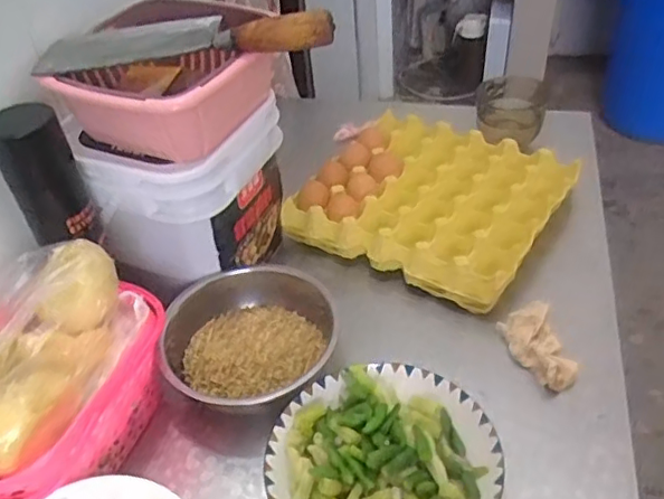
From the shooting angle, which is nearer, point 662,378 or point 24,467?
point 24,467

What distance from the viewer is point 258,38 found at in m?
0.617

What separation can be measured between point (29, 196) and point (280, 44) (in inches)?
10.95

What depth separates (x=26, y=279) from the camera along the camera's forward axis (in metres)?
0.576

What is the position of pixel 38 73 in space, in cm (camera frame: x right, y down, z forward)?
(-28.6, -17.1, 63.0)

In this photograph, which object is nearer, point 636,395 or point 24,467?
point 24,467

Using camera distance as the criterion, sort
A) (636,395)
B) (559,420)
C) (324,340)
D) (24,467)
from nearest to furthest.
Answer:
(24,467)
(559,420)
(324,340)
(636,395)

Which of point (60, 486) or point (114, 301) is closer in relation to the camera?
point (60, 486)

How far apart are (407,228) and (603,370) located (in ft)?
0.883

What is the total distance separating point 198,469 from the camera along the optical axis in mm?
607

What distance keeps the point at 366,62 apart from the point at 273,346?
184.6 cm

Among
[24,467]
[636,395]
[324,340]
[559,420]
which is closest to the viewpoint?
[24,467]

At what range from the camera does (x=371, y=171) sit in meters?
0.872

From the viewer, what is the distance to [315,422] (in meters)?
0.603

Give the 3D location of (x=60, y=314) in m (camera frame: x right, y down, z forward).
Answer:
(-0.243, 0.059, 0.579)

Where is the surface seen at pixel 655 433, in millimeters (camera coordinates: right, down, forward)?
(735, 418, 1469)

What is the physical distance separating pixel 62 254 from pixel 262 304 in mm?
231

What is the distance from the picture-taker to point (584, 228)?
81.1cm

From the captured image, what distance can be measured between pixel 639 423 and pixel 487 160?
95.3cm

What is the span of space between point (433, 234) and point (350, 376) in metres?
0.228

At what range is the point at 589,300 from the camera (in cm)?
71.5

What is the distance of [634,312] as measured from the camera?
1.701m

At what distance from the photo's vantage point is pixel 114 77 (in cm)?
71.7
